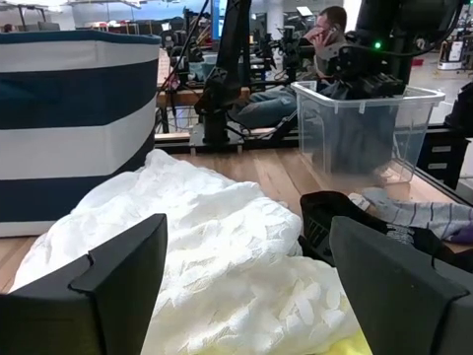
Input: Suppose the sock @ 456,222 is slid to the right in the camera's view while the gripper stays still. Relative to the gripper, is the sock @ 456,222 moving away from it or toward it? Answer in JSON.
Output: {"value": "away from it"}
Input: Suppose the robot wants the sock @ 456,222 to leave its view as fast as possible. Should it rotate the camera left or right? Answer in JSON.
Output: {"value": "left"}
